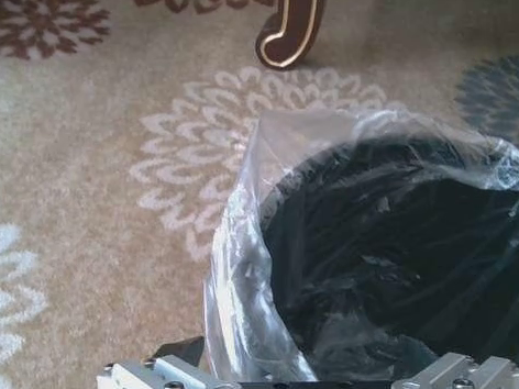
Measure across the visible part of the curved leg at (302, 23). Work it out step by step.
Real size: about 6.8 cm
Edges: (276, 13), (318, 29)
Size in pixels = sqrt((318 - 276)^2 + (29 - 13)^2) = 45 px
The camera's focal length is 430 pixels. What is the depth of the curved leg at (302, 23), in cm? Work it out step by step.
Depth = focal length * real size / size in pixels = 430 * 6.8 / 45 = 65.0 cm
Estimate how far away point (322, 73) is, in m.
0.720
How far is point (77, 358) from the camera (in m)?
0.416
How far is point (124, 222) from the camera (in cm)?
50.9
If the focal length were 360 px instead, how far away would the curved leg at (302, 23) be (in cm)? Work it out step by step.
Depth = focal length * real size / size in pixels = 360 * 6.8 / 45 = 54.4 cm
